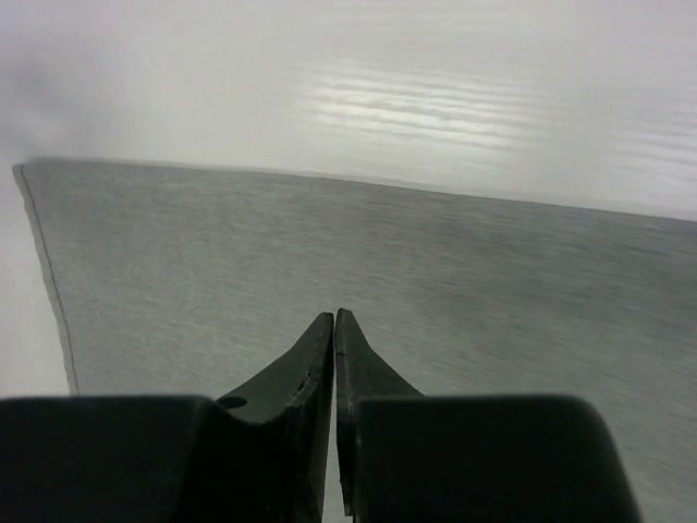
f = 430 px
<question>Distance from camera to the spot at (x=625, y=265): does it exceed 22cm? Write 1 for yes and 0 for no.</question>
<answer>0</answer>
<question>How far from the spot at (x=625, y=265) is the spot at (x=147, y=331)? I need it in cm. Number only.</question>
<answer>29.3</answer>
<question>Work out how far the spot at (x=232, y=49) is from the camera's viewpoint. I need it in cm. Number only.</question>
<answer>21.4</answer>
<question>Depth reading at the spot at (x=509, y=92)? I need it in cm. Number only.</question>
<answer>16.3</answer>
